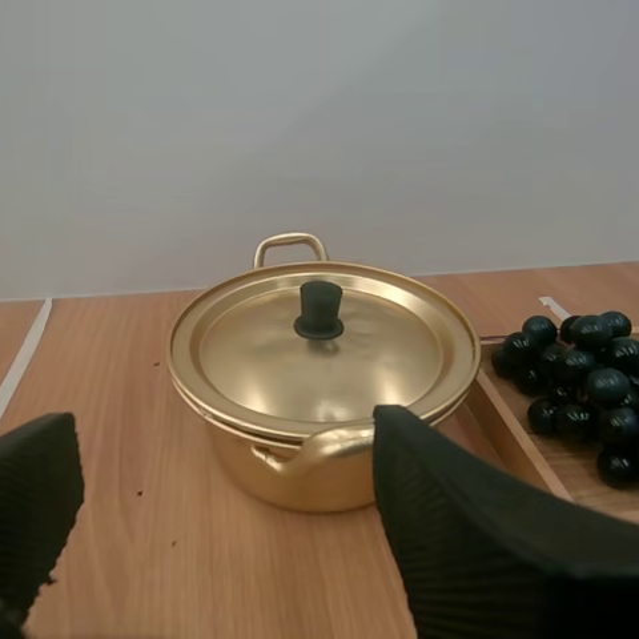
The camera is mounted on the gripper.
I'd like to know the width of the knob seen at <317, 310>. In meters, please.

0.021 meters

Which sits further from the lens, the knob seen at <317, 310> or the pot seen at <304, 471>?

the knob

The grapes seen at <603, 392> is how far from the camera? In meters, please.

0.277 meters

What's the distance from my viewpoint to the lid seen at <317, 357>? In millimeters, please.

268 millimeters

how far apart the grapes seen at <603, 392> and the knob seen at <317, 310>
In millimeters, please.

161 millimeters

